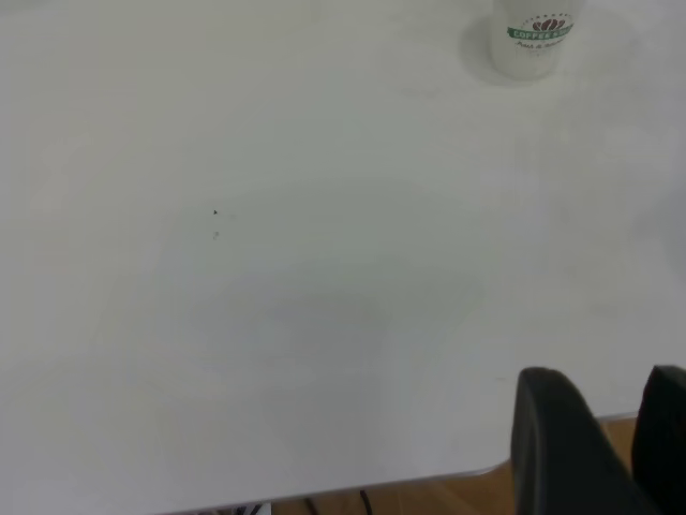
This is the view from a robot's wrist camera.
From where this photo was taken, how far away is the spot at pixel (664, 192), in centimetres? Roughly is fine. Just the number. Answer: 55
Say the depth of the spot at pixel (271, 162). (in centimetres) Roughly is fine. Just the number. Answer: 58
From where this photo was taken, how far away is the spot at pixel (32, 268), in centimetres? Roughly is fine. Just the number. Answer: 54
